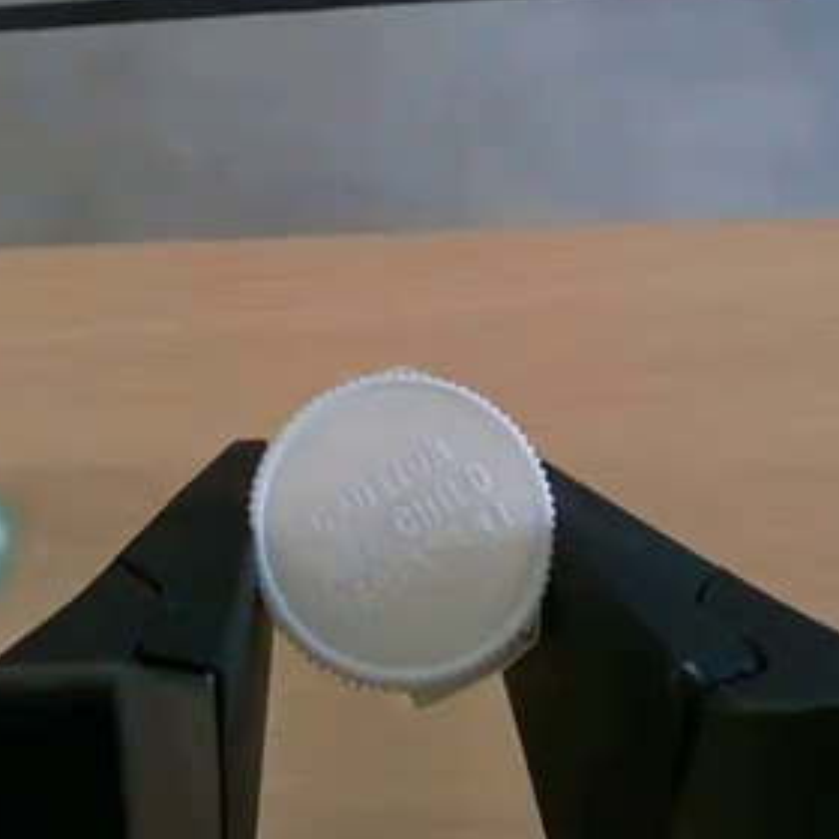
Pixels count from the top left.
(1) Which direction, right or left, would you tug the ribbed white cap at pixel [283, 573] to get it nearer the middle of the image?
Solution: Right
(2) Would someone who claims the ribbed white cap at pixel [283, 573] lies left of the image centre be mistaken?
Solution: No
